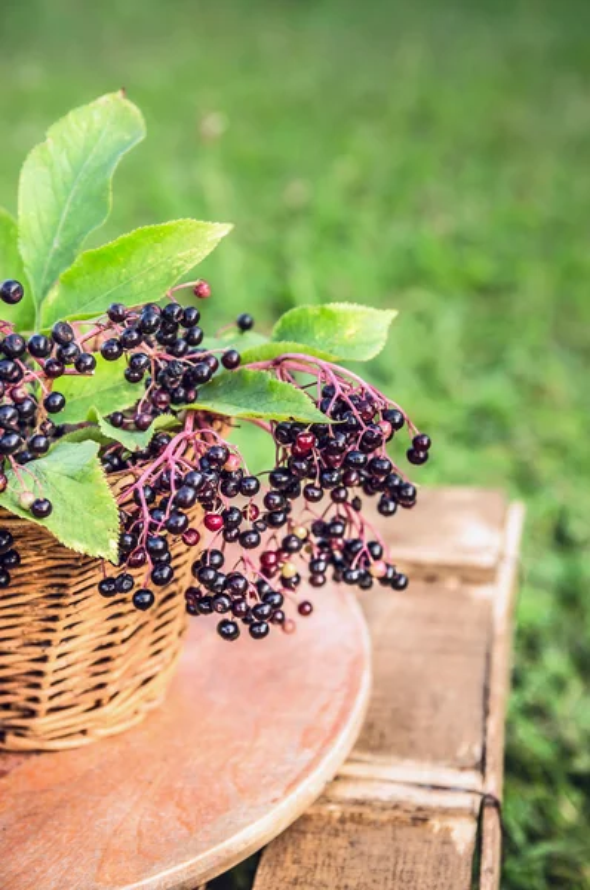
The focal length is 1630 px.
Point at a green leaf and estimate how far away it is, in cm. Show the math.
Position in the image: (71, 184)
Edge pixels: (34, 300), (114, 94)
Apparent span = √((114 − 34)² + (300 − 94)²) = 221 px
True span ≈ 7.2 cm
Depth = focal length × true span / apparent span = 1630 × 7.2 / 221 = 53.1 cm
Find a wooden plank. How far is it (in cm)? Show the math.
Position in the image: (500, 700)
Edge pixels: (485, 887), (515, 505)
Apparent span = √((515 − 485)² + (887 − 505)²) = 383 px
True span ≈ 14.3 cm
Depth = focal length × true span / apparent span = 1630 × 14.3 / 383 = 60.9 cm
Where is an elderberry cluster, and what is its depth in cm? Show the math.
Position in the image: (163, 356)
Edge pixels: (108, 419), (248, 315)
Apparent span = √((248 − 108)² + (419 − 315)²) = 174 px
True span ≈ 5.2 cm
Depth = focal length × true span / apparent span = 1630 × 5.2 / 174 = 48.7 cm
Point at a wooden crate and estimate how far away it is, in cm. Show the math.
Position in the image: (424, 717)
Edge pixels: (374, 889), (486, 491)
Apparent span = √((486 − 374)² + (889 − 491)²) = 413 px
True span ≈ 14.9 cm
Depth = focal length × true span / apparent span = 1630 × 14.9 / 413 = 58.8 cm
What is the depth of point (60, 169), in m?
0.532
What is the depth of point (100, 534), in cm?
45.7
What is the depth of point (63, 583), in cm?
49.0
